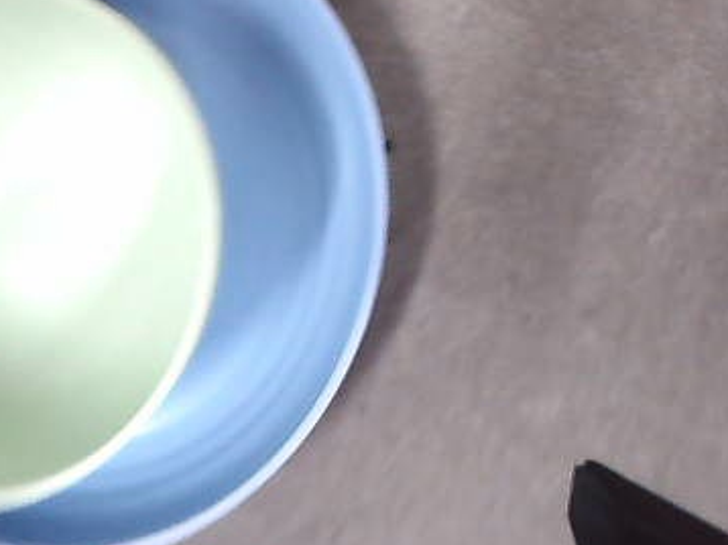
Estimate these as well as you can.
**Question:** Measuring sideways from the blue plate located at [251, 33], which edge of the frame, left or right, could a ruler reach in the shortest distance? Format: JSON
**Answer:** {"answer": "left"}

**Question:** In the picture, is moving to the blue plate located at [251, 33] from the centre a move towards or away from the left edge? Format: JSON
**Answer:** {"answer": "towards"}

